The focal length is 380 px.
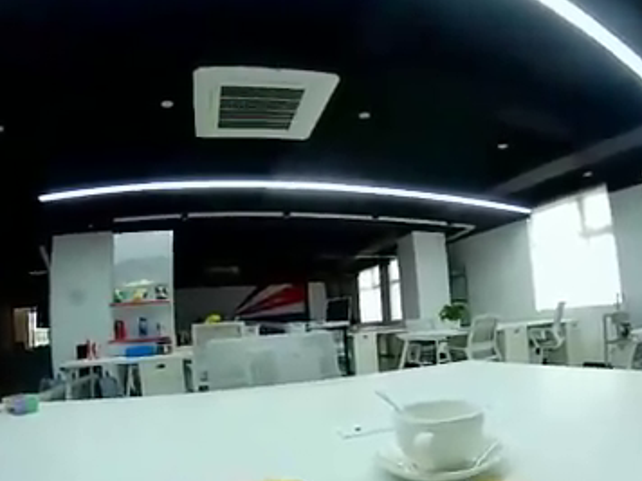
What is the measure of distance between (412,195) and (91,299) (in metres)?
4.560

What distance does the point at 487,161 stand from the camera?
3.924 meters

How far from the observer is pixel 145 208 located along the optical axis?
15.694ft

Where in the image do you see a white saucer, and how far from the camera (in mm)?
[439,465], 302 mm

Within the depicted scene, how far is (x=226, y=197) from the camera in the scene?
16.004 ft

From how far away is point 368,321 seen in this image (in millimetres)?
5765

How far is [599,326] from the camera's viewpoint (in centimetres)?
403.4

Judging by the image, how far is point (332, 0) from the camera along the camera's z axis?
72.67 inches

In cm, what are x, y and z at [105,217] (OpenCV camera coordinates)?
(-306.9, -47.3, 480.7)

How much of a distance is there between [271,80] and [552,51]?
6.201ft

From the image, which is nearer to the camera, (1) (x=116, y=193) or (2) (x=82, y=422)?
(2) (x=82, y=422)

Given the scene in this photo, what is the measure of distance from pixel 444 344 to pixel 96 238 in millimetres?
4979

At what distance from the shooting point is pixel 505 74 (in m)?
2.408

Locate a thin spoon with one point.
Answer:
(388, 400)

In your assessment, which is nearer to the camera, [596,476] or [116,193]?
[596,476]

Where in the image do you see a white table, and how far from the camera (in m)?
(137, 480), 0.362 m

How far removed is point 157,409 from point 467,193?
485.6 cm

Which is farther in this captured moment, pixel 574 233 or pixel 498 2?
pixel 574 233

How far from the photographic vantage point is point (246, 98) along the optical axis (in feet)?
8.110

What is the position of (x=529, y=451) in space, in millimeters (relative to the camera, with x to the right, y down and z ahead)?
(245, 245, 352)
